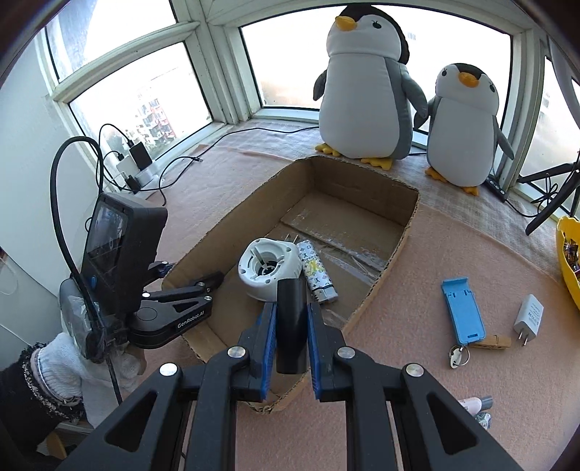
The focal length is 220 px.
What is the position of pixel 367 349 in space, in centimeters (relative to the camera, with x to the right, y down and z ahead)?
(7.3, 9.3, 19.3)

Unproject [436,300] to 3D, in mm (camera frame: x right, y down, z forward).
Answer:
(159, 53, 203)

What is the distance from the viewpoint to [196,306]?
17.6 centimetres

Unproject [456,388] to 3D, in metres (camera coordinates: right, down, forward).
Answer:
(0.163, 0.134, 0.144)

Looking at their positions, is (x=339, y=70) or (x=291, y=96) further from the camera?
(x=291, y=96)

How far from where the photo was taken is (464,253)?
0.739 feet

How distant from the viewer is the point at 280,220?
0.30 meters

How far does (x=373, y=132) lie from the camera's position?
312 millimetres

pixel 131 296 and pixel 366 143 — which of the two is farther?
pixel 366 143

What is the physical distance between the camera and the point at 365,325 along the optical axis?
207 millimetres

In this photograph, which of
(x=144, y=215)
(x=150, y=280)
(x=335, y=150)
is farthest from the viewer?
(x=335, y=150)

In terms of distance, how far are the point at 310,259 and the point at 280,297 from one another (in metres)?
0.13

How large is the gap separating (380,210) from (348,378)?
9.67 inches

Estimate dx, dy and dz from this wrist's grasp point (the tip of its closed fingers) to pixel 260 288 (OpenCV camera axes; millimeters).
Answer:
(-29, -4, 67)

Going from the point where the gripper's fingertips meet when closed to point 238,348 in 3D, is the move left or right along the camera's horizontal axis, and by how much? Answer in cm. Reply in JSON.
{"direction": "left", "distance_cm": 2.2}

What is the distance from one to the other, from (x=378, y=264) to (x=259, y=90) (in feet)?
1.99

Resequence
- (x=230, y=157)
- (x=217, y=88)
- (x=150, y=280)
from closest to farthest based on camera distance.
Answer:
(x=150, y=280) → (x=230, y=157) → (x=217, y=88)

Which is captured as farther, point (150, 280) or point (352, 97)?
point (352, 97)

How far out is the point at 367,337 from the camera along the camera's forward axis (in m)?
0.20

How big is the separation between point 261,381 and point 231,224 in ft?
0.68

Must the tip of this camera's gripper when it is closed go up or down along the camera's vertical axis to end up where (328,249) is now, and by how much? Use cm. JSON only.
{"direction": "up", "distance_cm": 3.9}

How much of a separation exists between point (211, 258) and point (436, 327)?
0.26 meters

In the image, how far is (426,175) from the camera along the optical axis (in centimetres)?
32.3

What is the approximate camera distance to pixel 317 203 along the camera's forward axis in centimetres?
30.9

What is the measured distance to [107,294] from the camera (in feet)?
0.37

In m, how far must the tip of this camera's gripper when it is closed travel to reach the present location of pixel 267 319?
0.03

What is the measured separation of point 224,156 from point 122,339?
0.45 meters
